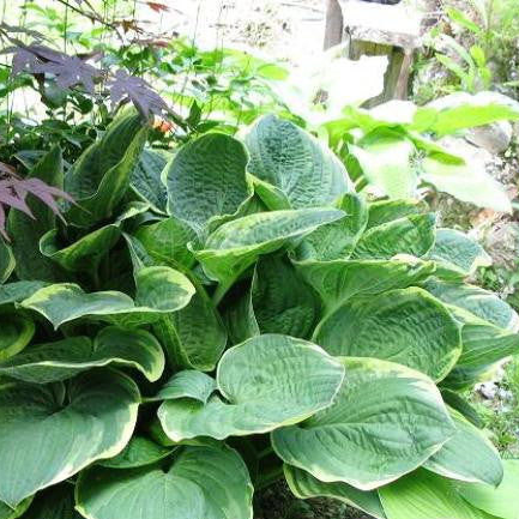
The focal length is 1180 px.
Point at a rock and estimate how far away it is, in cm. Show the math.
Position in the image: (492, 137)
Opposite edges: (466, 138), (512, 134)
Size in pixels = sqrt((512 - 466)^2 + (138 - 134)^2) = 46 px
Real size: about 12.8 cm
Depth = focal length * real size / size in pixels = 1180 * 12.8 / 46 = 328.3 cm
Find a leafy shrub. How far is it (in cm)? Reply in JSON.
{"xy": [151, 351], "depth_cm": 172.2}
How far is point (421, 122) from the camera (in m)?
2.56
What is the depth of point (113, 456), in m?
1.60
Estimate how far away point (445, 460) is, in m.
1.68
